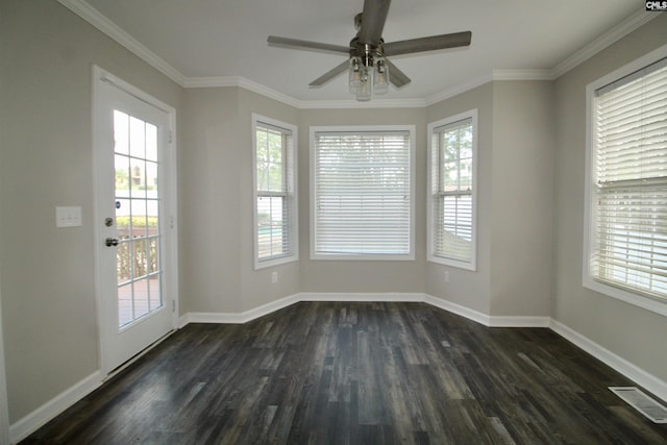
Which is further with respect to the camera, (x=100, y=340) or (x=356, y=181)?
(x=356, y=181)

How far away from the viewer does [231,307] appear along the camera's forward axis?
11.3 ft

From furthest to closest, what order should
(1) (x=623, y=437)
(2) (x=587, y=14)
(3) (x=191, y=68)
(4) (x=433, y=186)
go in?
1. (4) (x=433, y=186)
2. (3) (x=191, y=68)
3. (2) (x=587, y=14)
4. (1) (x=623, y=437)

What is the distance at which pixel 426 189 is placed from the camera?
4.05 metres

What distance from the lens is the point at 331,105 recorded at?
4.06m

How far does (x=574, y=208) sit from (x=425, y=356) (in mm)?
1935

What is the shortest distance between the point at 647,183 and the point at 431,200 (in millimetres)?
1995

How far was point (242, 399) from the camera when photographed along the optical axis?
6.82 feet

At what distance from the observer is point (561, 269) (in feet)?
10.2

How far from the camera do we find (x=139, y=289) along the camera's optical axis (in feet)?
8.98

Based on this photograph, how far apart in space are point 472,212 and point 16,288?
12.2 feet

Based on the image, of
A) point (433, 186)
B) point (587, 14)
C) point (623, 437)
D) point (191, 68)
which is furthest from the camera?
point (433, 186)

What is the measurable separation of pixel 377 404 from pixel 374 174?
2.78 m

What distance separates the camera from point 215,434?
69.5 inches

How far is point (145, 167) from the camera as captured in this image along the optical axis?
2.82 m

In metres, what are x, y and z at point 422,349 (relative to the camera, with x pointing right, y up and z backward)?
(0.77, -1.10, -2.78)

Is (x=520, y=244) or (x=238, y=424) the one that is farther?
(x=520, y=244)

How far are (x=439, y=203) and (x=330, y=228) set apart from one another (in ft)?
4.61

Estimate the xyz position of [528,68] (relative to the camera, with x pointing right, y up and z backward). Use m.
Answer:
(1.92, 1.51, -3.14)

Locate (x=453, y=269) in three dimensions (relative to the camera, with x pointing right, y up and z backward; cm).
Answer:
(140, -55, -374)

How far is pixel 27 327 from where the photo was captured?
1.78m

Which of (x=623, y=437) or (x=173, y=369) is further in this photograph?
(x=173, y=369)

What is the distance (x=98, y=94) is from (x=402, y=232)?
334cm
